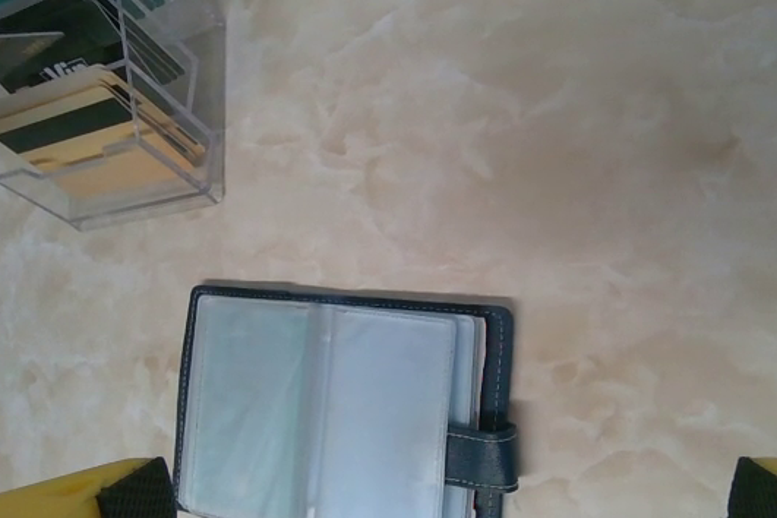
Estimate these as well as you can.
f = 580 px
Which side of the image centre is crowded by the grey credit card located at (5, 51), left or right? Left
A puck slides from the grey credit card located at (5, 51) horizontally toward the left border of the image. Will it go over the image's central vertical line? No
